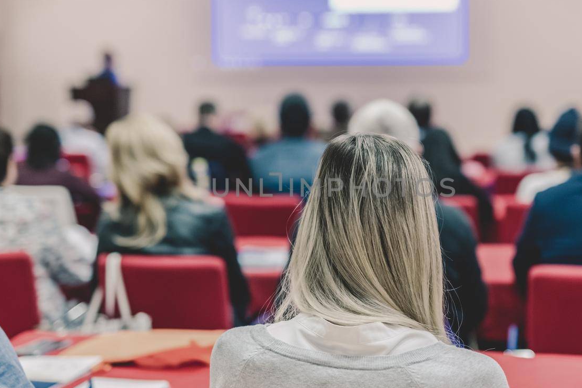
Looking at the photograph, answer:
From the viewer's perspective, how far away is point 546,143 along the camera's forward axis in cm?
756

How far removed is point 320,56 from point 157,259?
26.6 ft

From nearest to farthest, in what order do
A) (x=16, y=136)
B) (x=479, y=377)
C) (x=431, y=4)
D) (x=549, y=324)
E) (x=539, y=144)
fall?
(x=479, y=377)
(x=549, y=324)
(x=539, y=144)
(x=431, y=4)
(x=16, y=136)

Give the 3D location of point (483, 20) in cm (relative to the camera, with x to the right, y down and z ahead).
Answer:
(265, -239, 1030)

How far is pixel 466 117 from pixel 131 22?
5151mm

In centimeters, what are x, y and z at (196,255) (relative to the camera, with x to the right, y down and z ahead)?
(-36, 24, 297)

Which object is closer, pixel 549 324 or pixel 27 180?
pixel 549 324

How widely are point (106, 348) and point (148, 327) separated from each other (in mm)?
309

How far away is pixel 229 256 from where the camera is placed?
2997mm

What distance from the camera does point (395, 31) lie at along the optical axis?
9947 mm

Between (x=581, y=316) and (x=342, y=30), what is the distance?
8308 mm

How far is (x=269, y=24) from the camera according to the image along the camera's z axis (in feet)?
33.6

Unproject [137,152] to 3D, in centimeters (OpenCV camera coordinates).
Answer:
(-60, -16, 304)

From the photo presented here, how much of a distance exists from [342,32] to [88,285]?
24.6 feet

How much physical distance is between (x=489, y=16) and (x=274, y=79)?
10.3ft

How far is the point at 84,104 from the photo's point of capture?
992cm

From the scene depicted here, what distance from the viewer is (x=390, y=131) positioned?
3122 mm

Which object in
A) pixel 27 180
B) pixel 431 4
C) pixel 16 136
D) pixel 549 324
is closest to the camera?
pixel 549 324

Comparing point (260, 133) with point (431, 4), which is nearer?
point (260, 133)

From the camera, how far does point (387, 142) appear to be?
1.32 meters

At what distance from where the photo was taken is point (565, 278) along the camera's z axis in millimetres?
2193

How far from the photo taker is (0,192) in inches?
120

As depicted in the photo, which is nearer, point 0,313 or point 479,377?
point 479,377
